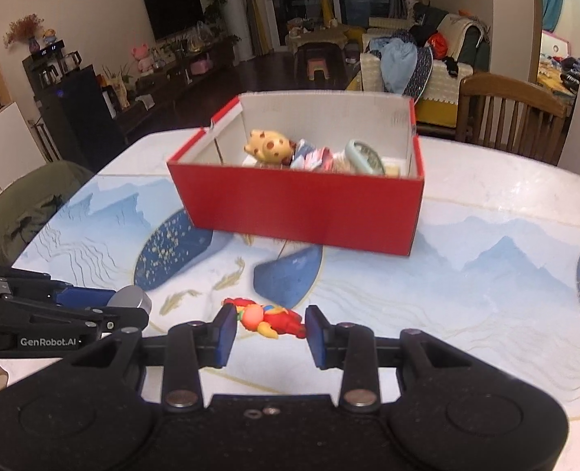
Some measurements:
far object point (217,117) vs point (161,48): point (161,48)
point (67,319) depth (from camera): 5.0 inches
depth of the red box located at (299,210): 12.6 inches
camera range to point (186,81): 121.0 inches
point (128,145) camera range: 94.4 inches
point (55,323) ↔ the red box located at (299,210) distance: 9.9 inches
